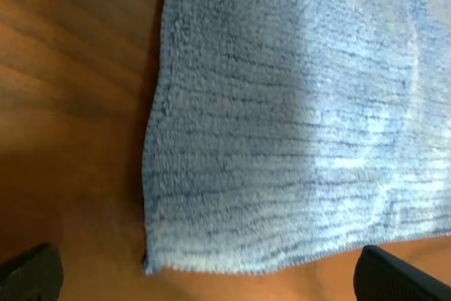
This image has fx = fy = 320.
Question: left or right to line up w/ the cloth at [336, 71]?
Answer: right

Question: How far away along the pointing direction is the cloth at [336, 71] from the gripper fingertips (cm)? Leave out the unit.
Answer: 8.7

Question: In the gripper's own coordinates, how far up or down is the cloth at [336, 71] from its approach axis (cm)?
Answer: up 3.7

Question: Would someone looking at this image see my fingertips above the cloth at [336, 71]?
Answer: no

